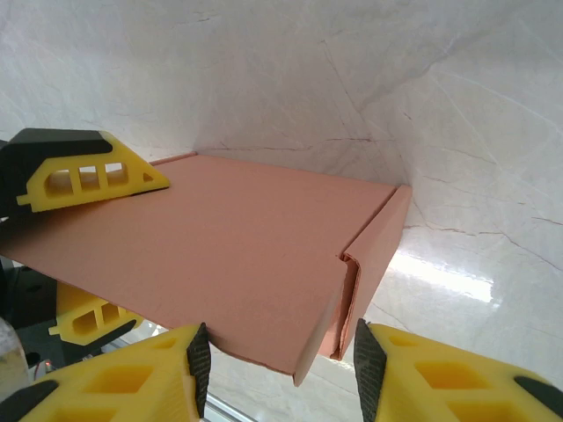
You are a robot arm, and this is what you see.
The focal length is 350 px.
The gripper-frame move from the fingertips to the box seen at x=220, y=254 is 2.2 cm left, 0.6 cm up and 3.4 cm forward.
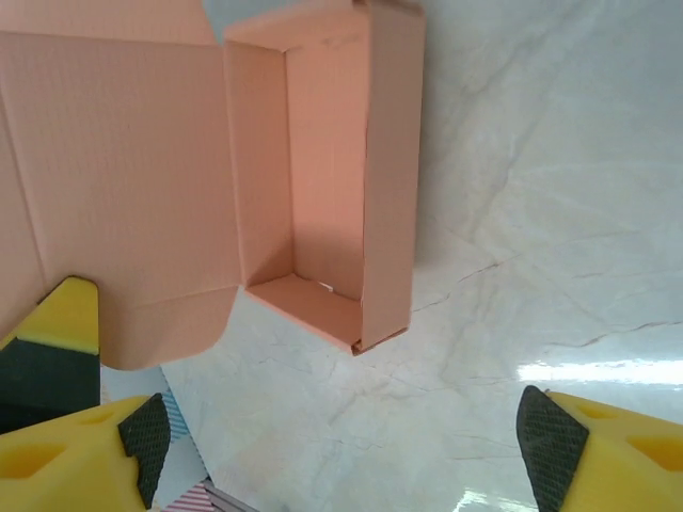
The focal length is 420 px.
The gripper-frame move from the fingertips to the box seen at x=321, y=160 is 1.1 cm left, 1.6 cm up and 17.3 cm forward.
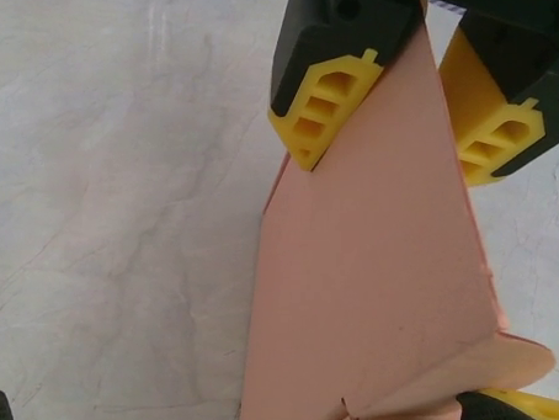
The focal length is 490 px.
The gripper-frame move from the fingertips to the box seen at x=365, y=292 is 2.9 cm right, 1.1 cm up and 2.5 cm forward.
